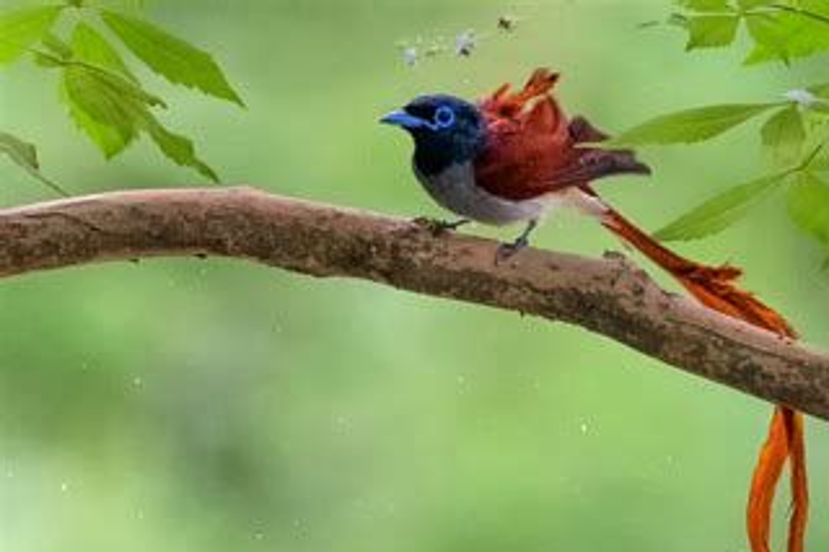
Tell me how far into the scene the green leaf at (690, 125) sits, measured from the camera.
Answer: It's about 44.1 inches away.
